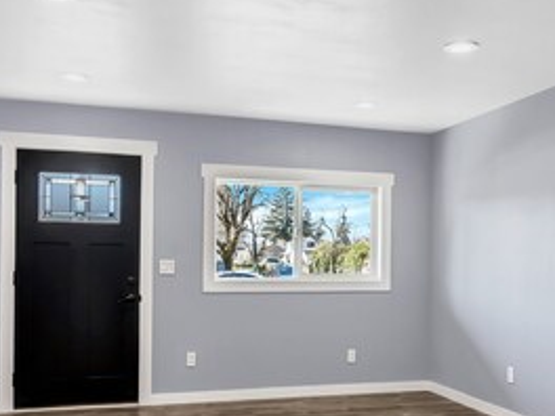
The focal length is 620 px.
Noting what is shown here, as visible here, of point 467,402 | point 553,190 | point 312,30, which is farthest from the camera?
point 467,402

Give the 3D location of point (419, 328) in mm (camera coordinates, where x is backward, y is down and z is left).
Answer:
(-5733, 1153, -1355)

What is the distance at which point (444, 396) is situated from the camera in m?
5.39

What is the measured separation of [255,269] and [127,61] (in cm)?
222

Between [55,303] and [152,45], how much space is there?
7.93 feet

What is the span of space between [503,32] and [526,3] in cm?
38

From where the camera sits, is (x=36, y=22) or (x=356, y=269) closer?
(x=36, y=22)

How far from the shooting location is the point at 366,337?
5.61m

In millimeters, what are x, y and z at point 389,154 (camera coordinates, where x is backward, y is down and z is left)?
(-5791, -491, -1067)

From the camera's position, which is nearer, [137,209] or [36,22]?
[36,22]

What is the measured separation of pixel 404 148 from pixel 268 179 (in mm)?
1366

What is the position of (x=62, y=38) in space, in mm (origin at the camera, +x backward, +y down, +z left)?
(-3621, -932, 1188)

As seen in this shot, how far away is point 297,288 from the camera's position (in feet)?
18.0

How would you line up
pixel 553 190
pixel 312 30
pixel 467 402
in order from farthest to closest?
pixel 467 402
pixel 553 190
pixel 312 30

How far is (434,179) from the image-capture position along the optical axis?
5.82m

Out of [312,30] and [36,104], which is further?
[36,104]

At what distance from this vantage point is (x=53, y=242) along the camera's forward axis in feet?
16.6

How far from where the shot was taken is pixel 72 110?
16.8ft

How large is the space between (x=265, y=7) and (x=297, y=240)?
2.82 metres

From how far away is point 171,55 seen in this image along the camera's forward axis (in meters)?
3.84

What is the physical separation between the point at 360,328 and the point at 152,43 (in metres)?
3.19

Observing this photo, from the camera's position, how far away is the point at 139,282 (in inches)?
203

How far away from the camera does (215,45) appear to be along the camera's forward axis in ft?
11.9
